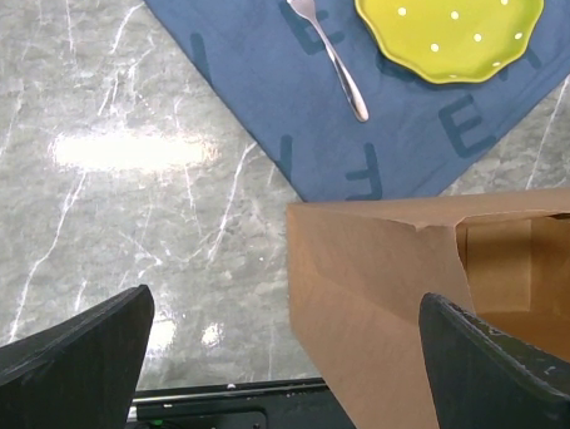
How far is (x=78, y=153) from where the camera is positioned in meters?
0.44

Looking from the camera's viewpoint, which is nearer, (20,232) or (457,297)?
(457,297)

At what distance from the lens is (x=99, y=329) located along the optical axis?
0.11 metres

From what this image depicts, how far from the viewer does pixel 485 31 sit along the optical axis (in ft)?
1.60

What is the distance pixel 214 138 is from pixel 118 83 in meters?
0.10

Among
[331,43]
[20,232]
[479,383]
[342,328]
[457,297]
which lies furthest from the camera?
[331,43]

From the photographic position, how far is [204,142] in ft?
1.50

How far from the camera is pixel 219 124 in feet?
1.51

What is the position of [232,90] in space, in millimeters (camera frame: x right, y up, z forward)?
(-47, 111, 454)

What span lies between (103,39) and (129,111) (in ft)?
0.21

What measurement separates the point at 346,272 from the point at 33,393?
0.23 meters

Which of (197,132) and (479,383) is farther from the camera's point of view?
(197,132)

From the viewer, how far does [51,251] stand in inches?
17.19

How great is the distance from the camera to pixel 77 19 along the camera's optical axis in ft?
1.45

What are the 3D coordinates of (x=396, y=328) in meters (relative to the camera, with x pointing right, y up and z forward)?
(0.053, -0.054, 0.230)

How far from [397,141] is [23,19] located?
0.35 metres

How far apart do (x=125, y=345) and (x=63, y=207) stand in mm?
349

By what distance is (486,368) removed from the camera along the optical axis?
92mm

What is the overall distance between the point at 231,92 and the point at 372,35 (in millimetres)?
145

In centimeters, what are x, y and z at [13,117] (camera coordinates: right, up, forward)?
(-23.4, 8.3, 43.4)

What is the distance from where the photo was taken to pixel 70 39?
0.44 m

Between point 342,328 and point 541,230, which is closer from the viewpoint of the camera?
point 342,328

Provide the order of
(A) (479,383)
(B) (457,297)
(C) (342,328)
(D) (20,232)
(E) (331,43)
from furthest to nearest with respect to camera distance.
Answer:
(E) (331,43), (D) (20,232), (C) (342,328), (B) (457,297), (A) (479,383)
